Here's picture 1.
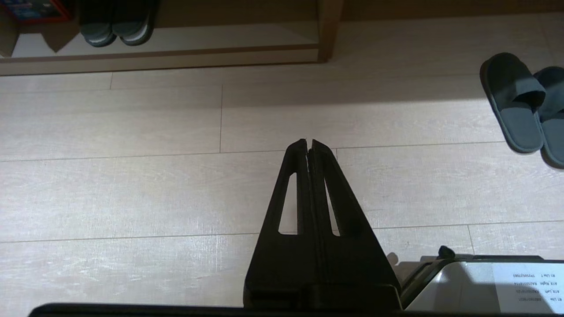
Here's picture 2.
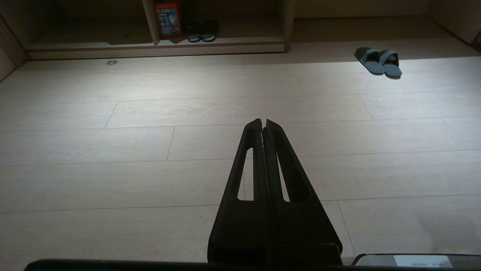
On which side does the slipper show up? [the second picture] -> right
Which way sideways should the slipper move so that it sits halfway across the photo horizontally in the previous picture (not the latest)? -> left
